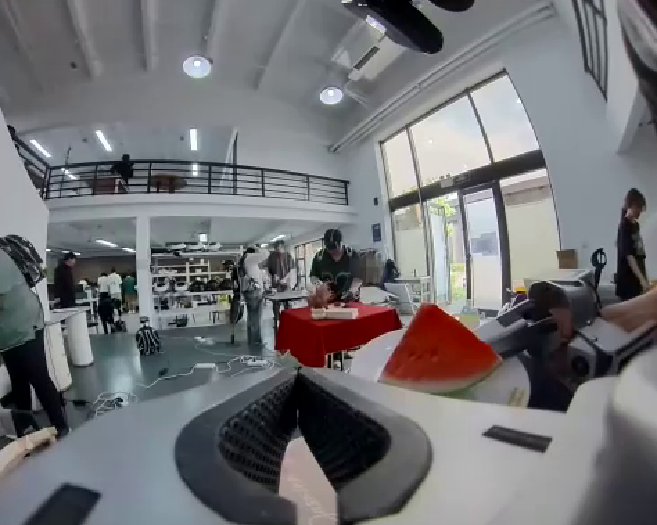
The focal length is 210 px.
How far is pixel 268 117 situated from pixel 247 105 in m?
0.617

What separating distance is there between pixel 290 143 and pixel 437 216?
4091 mm

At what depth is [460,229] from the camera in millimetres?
4063

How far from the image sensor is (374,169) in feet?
16.769

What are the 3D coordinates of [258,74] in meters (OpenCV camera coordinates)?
(-1.532, -4.651, 3.938)

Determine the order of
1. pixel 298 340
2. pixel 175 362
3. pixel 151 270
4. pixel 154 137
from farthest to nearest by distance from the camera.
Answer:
pixel 154 137 → pixel 151 270 → pixel 175 362 → pixel 298 340

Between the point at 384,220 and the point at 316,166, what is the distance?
2383mm

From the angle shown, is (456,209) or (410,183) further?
(410,183)

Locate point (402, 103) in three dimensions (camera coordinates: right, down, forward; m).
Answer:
(1.763, -3.533, 4.035)

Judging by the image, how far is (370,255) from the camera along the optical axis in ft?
16.330

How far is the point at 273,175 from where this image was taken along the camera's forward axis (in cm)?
487.1

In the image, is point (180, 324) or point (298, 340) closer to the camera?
point (298, 340)

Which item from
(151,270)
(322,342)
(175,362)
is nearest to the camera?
(322,342)

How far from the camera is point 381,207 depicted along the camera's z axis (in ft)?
16.513

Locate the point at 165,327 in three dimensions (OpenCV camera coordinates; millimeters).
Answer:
(-3374, 1397, 3513)

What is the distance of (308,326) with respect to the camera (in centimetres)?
135.1

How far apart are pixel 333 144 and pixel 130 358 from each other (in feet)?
21.766

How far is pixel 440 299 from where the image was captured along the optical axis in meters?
4.465

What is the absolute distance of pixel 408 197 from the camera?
4729 mm

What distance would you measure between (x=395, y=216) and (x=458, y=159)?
1.908m

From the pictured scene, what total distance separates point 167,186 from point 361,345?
193.33 inches

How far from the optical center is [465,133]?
353.1 cm
